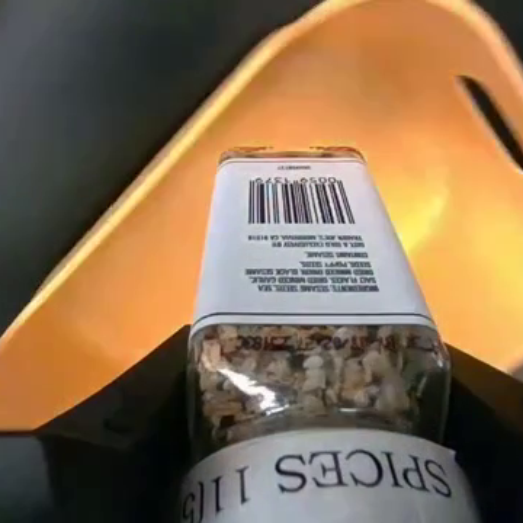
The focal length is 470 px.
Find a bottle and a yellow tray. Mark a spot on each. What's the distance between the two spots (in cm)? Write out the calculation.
Bottle: at (318, 356), depth ~ 7.2 cm
Yellow tray: at (347, 80), depth ~ 18.7 cm
Gap across the image ~ 9.3 cm
Depth gap = 18.7 - 7.2 = 11.5 cm
Distance = sqrt(gap across the image**2 + depth gap**2) = sqrt(9.3**2 + 11.5**2) = 14.8 cm
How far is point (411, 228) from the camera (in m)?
0.223
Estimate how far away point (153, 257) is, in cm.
22.5
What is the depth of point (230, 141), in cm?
20.0
